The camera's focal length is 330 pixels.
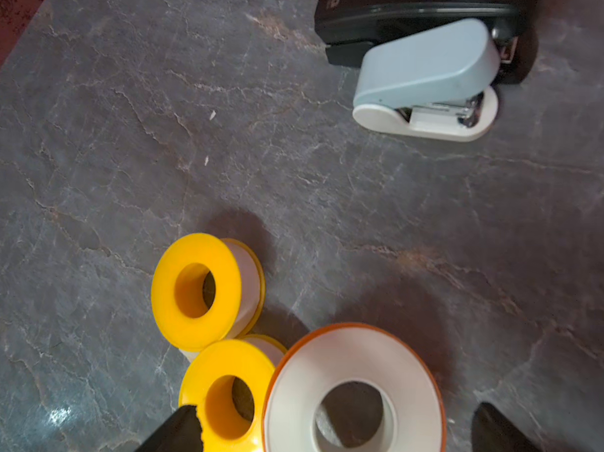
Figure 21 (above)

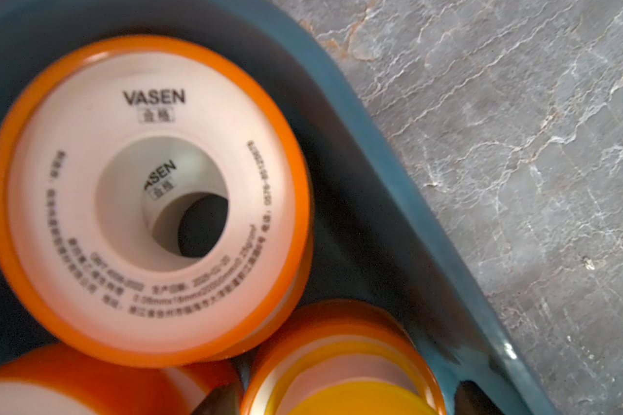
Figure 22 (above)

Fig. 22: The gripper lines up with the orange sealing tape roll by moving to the left.
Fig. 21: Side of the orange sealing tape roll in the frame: left.
